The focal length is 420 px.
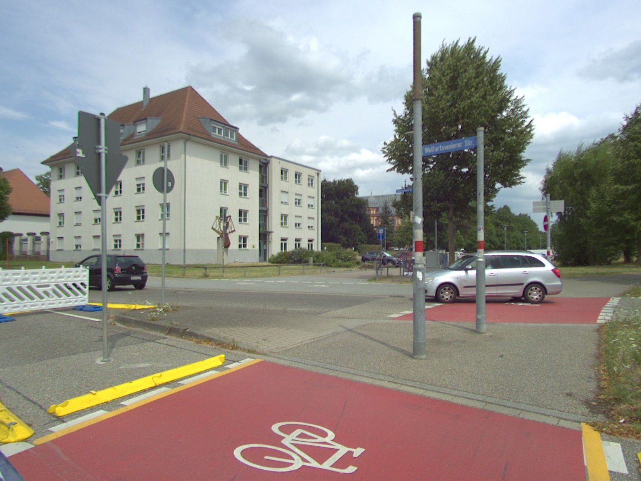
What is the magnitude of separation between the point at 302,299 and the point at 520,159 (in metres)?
13.5

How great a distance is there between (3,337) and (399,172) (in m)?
18.5

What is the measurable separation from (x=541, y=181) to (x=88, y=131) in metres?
42.4

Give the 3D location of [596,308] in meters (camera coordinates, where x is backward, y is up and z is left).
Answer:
(-10.49, -1.64, -6.81)

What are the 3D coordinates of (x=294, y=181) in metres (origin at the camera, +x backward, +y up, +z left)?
(-52.95, 7.15, 3.21)

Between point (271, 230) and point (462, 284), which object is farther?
point (271, 230)

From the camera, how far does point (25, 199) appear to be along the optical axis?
214 ft

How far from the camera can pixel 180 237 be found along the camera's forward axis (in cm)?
3804

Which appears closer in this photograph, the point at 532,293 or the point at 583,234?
the point at 532,293

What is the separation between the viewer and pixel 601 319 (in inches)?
356

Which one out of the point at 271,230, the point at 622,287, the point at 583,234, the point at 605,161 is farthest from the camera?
the point at 271,230

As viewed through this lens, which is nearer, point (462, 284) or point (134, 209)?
point (462, 284)

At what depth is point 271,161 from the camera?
49.3 metres

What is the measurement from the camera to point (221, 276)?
25.6m

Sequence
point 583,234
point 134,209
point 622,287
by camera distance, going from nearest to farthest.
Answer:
point 622,287
point 583,234
point 134,209

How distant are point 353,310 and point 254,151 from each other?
38.0m

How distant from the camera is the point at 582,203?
34521mm

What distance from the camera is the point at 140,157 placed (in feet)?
136

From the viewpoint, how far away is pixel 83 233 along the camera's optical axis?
1839 inches

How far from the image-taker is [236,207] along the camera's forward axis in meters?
44.0

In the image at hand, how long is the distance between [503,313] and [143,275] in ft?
42.2

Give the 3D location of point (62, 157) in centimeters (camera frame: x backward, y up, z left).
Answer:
(-4905, 931, 2990)

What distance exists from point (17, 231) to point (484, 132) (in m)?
73.2
